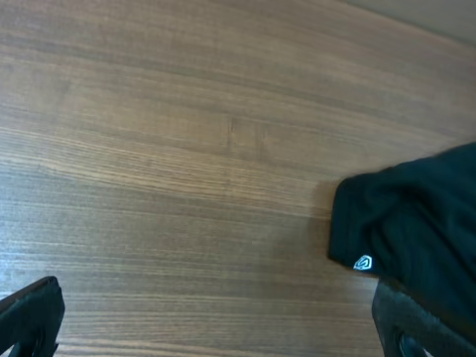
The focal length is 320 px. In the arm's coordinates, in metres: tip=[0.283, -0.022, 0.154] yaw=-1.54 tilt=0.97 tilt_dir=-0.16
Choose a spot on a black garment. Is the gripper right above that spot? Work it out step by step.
Black garment: at (434, 217)
Where the gripper would land: (157, 325)
Gap right in the image: about 0.287 m
Gap up in the image: about 0.113 m
Image right, in the arm's axes = (cos(yaw), sin(yaw)) = (cos(-1.54), sin(-1.54)) = (0.031, -1.000)
Image up, in the arm's axes = (-sin(yaw), cos(yaw)) = (1.000, 0.031)
Move = gap right * image right + gap up * image up = 0.287 * (0.031, -1.000) + 0.113 * (1.000, 0.031) = (0.122, -0.283) m
Target = tip + move = (0.283, -0.022) + (0.122, -0.283) = (0.405, -0.305) m
Length of the move = sqrt(0.122^2 + (-0.283)^2) = 0.308 m
Lined up (within 0.02 m)? 0.308 >= 0.02, so no
